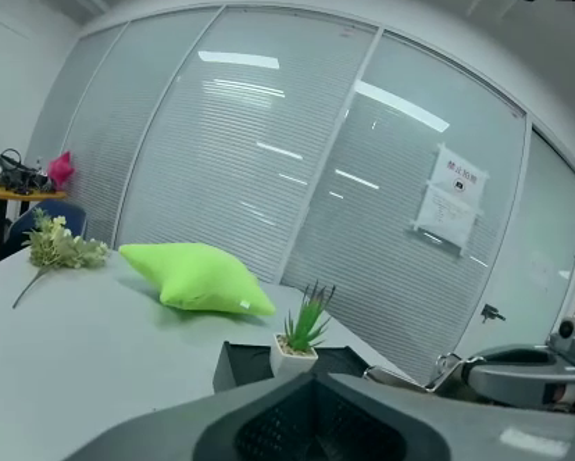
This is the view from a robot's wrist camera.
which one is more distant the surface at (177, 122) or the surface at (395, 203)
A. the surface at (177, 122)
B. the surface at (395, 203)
A. the surface at (177, 122)
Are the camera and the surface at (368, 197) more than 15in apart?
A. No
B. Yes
B. Yes
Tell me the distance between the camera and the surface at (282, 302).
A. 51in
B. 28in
B. 28in
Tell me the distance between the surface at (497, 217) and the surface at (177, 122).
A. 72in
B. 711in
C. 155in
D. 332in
A. 72in
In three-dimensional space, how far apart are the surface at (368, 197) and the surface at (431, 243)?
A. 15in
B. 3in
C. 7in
A. 15in
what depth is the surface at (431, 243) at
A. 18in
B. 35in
B. 35in
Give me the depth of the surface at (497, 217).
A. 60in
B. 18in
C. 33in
C. 33in
